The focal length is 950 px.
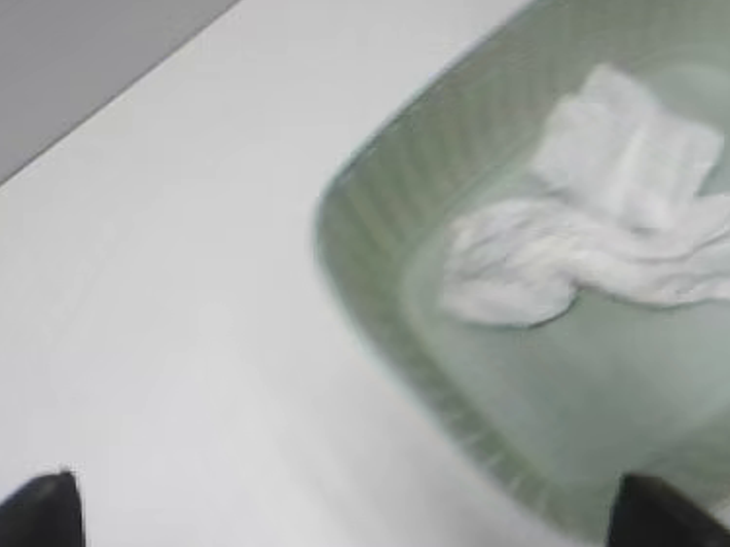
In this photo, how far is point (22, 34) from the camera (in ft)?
1.181

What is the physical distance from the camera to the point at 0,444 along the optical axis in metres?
0.378

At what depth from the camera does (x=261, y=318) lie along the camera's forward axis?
385 millimetres

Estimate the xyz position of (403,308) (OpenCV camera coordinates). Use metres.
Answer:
(0.015, 0.014, 0.383)

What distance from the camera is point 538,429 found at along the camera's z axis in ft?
1.213

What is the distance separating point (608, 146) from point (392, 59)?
0.317 feet

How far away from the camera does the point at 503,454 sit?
1.187 ft

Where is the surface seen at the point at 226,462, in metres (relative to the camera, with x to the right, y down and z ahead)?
(-0.054, 0.074, 0.372)

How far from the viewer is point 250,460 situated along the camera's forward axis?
0.372m

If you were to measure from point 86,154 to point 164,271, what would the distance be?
0.064m

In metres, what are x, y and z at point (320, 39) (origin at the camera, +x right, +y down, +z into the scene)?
(-0.019, -0.100, 0.413)

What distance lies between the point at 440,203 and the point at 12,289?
0.594ft

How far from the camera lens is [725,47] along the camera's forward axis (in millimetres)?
399

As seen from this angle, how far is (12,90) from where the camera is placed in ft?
1.241

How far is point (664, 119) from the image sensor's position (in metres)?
0.390

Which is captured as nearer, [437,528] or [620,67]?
[437,528]

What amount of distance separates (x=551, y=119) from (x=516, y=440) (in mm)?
130

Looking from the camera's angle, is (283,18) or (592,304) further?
(283,18)

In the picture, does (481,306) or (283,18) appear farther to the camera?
(283,18)

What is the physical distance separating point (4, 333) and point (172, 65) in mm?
135

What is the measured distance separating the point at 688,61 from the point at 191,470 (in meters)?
0.262
